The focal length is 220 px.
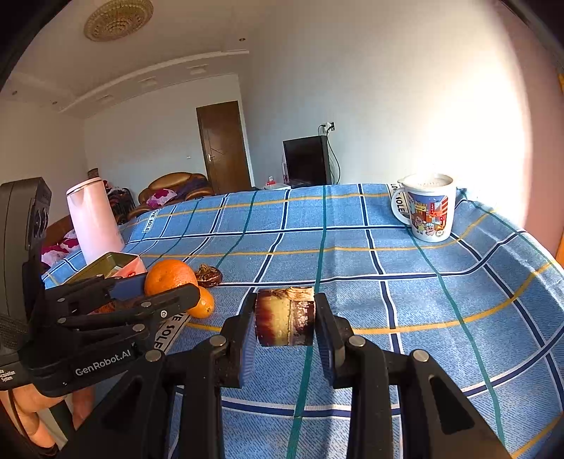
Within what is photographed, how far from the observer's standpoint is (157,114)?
10.517 ft

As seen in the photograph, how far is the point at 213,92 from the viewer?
3.516 metres

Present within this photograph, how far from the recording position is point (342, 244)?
32.7cm

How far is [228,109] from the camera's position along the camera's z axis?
150.25 inches

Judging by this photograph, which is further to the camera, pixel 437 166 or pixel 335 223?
pixel 437 166

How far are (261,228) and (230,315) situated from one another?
0.227 metres

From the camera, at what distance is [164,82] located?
112.25 inches

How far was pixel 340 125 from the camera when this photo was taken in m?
1.485

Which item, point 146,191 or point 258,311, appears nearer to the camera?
point 258,311

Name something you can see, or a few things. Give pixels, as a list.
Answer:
- water chestnut (284,316)

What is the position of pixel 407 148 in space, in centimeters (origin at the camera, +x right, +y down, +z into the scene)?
(70.2, -54.0, 100.6)

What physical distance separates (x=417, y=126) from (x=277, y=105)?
2.065 metres

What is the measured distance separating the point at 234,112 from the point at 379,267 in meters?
4.726

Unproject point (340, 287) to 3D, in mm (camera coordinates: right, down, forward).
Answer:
(62, 49, 231)

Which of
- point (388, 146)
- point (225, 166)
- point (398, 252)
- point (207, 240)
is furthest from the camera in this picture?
point (225, 166)

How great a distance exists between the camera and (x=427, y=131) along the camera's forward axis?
0.840 metres

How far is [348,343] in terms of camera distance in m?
0.074

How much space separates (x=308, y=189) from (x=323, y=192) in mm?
36
